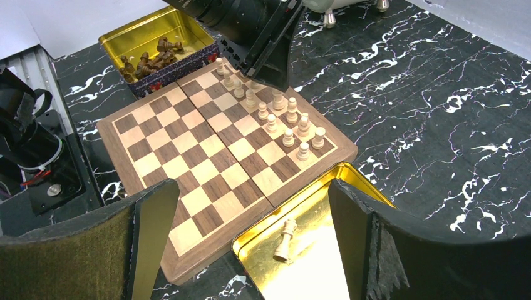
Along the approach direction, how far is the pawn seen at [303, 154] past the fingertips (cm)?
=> approx. 14.3 cm
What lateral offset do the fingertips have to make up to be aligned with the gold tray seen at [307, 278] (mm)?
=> right 54 mm
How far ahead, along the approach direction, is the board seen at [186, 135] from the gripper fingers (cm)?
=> approx. 19.4 cm
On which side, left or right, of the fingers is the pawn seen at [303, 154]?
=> right
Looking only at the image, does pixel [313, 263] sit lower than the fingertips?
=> yes
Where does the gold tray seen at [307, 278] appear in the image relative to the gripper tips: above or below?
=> below
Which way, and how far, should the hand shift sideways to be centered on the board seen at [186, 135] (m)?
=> left 0.106 m
